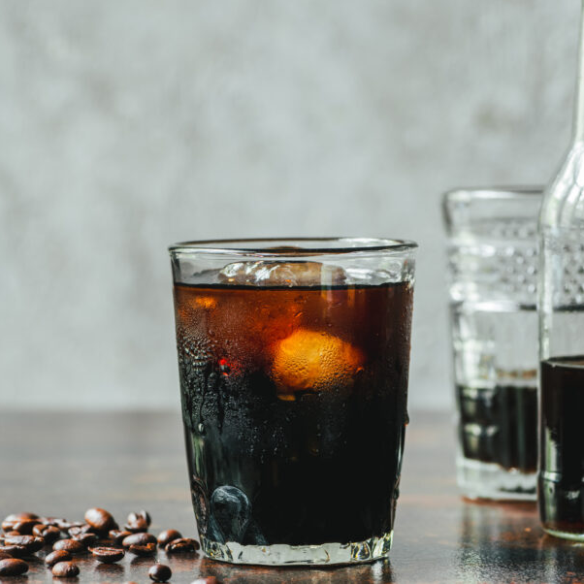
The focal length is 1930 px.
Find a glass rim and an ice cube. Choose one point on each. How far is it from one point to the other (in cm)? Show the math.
Glass rim: at (292, 246), depth ≈ 69.1 cm
Ice cube: at (281, 275), depth ≈ 65.1 cm
Difference across the image ≈ 1.0 cm
Depth difference = 69.1 - 65.1 = 4.0 cm
Straight-line distance = √(difference across the image² + depth difference²) = √(1.0² + 4.0²) = 4.1 cm
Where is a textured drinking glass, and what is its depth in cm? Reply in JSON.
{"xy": [294, 393], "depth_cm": 64.8}
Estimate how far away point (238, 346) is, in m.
0.651
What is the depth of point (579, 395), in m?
0.705
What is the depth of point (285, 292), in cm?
65.0
